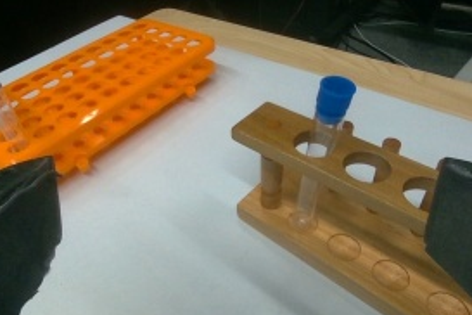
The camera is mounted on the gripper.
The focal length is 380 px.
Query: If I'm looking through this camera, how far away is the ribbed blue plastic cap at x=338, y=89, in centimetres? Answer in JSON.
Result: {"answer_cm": 17}
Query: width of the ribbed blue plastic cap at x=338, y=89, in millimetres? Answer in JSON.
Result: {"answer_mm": 14}
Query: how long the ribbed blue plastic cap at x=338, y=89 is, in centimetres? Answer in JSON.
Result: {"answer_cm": 2}
